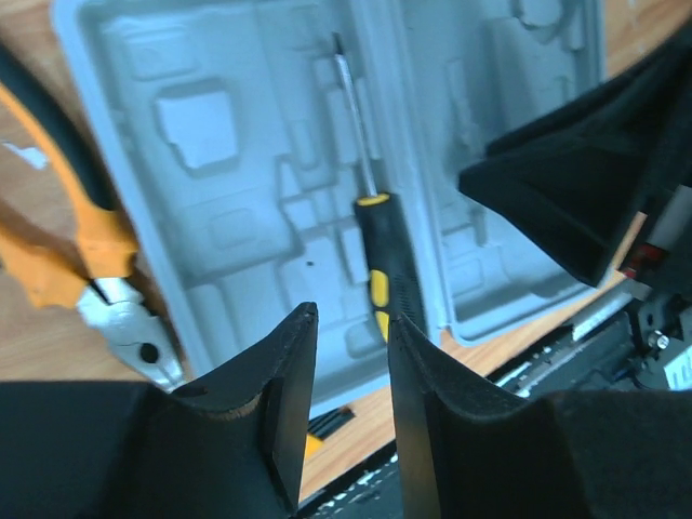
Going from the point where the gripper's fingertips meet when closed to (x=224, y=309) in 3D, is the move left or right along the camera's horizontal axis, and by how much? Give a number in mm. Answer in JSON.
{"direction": "left", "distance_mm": 58}

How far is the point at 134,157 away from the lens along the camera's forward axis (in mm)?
172

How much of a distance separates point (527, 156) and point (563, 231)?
3.5cm

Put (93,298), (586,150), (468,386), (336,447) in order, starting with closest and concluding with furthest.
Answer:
(468,386)
(586,150)
(93,298)
(336,447)

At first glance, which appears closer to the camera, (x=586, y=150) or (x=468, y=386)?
(x=468, y=386)

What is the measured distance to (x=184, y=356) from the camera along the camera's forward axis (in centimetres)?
19.8

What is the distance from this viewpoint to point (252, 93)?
0.605 feet

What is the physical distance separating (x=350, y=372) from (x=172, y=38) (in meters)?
0.178

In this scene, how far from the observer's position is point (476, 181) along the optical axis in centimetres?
19.7

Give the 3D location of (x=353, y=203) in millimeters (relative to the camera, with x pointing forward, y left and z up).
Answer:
(201, 0, 28)

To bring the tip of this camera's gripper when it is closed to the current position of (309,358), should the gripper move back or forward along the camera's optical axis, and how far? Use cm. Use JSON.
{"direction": "back", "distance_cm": 2.4}

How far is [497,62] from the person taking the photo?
0.722 feet

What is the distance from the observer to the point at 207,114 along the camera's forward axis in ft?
0.589

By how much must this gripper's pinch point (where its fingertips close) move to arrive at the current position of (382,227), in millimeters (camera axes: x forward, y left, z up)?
(53, -15, 36)

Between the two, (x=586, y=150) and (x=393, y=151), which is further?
(x=393, y=151)

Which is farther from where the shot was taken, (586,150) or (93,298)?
(93,298)

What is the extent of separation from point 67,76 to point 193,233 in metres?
0.077

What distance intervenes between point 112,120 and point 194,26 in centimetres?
5.1

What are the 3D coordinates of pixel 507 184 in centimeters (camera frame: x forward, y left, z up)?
(18.4, -6.8, 3.5)

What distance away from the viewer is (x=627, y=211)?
0.145m

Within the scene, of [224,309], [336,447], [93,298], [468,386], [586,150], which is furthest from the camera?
[336,447]

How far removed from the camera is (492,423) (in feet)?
0.141

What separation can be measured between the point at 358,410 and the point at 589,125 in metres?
0.188

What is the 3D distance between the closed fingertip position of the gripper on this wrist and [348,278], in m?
0.068

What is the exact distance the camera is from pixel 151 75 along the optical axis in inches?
6.70

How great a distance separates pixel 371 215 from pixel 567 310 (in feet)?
0.587

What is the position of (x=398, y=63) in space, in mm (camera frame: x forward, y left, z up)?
(191, -21, 91)
